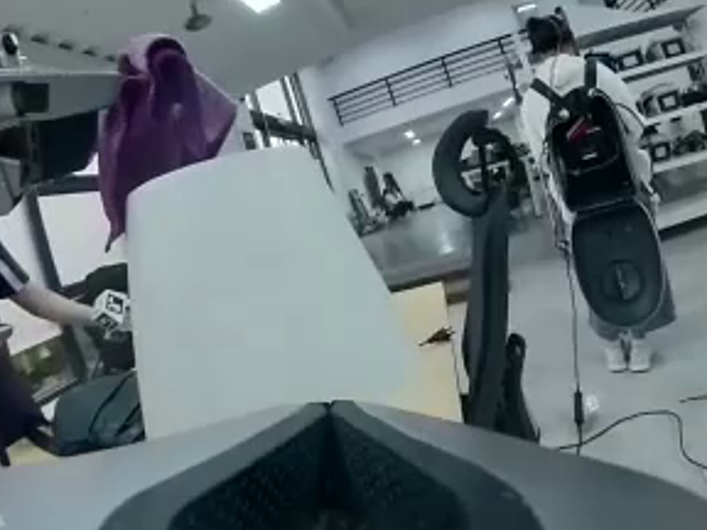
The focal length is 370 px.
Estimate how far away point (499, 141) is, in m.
0.65
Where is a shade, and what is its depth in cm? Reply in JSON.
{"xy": [261, 303], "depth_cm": 19.1}
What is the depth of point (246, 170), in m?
0.21
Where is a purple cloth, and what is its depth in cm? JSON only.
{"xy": [168, 119], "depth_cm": 23.9}
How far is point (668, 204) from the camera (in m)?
2.64
